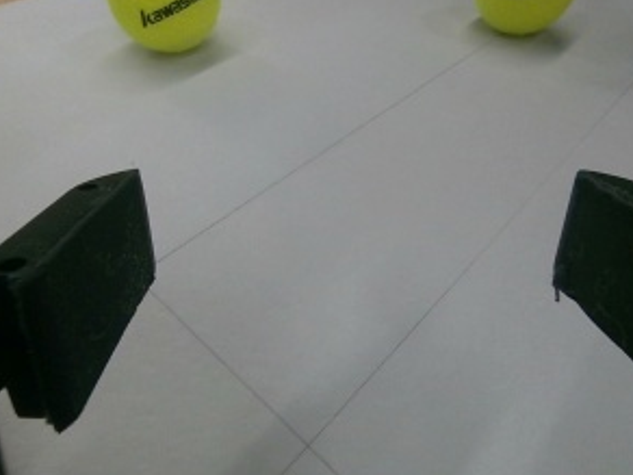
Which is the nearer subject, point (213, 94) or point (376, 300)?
point (376, 300)

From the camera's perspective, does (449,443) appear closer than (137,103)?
Yes

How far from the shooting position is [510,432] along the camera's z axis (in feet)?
0.467

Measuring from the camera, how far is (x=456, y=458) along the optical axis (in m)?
0.137

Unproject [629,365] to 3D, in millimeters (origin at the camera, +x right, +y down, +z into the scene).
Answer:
(107, 44, 158)

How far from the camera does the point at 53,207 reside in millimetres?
81

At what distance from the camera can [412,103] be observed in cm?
26.8

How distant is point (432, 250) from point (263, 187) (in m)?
0.081

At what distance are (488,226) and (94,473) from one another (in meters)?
0.169

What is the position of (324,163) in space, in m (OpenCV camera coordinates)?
(0.004, -0.036, 0.230)

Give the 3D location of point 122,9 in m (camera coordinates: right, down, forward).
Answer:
(-0.110, -0.130, 0.267)

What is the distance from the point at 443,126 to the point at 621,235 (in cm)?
18.8

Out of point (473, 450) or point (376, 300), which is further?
point (376, 300)

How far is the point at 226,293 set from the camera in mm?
176

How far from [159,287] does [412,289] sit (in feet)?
0.314

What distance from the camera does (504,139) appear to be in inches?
9.67

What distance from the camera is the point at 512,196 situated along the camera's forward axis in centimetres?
21.6

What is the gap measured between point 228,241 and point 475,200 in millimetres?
112

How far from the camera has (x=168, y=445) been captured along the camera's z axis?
0.455 ft

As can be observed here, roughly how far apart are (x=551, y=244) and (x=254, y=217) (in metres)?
0.127

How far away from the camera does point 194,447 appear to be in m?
0.138

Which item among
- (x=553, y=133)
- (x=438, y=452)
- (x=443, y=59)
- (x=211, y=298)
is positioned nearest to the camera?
(x=438, y=452)

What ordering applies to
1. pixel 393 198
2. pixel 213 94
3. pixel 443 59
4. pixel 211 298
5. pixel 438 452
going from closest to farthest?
pixel 438 452, pixel 211 298, pixel 393 198, pixel 213 94, pixel 443 59
